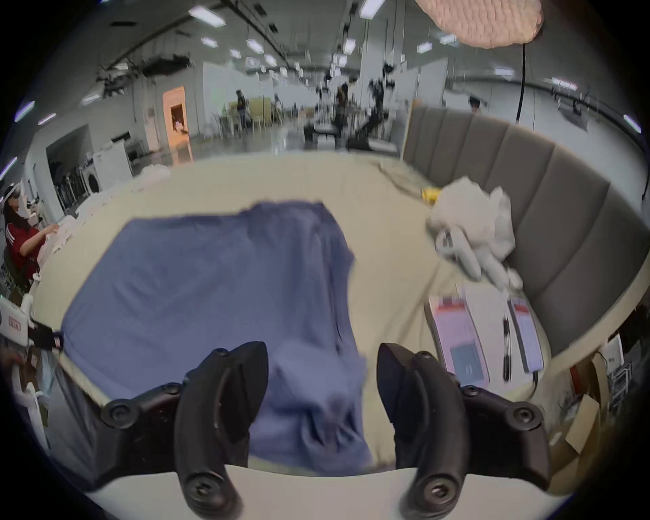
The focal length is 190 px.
Q1. If I'm looking through this camera, how far away is the spot at pixel [430, 221] in inches? Just the number.
A1. 17.0

Q2. How far would I have to move to get from the spot at pixel [180, 337] to the spot at pixel [430, 221] in a straight line in inches? Just the number.
A2. 22.0

Q3. Between the spot at pixel [464, 329] and the spot at pixel [415, 178], what's the distance in inches? Just the number.
A3. 25.7

Q4. How far away from the viewer does the spot at pixel [180, 337] sit in inches? Just the number.
A4. 8.1

Q5. Report the depth value at the spot at pixel [464, 329]. Measure in inches. Just the number.
A5. 9.3

